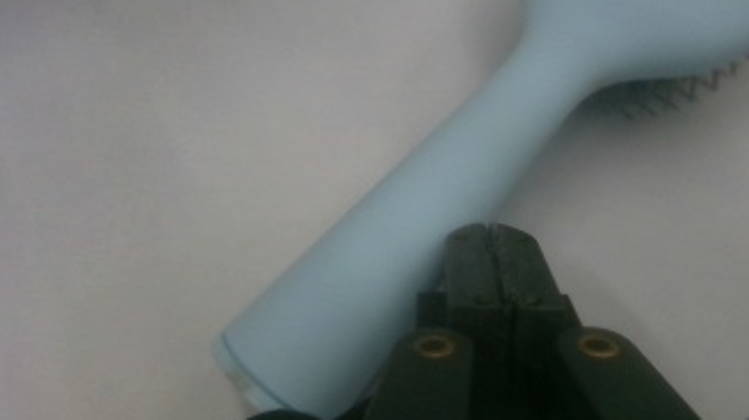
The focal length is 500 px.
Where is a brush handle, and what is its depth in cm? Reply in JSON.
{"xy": [304, 348], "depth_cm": 8.2}
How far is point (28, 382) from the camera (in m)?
0.124
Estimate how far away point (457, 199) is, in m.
0.094
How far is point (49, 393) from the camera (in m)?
0.123
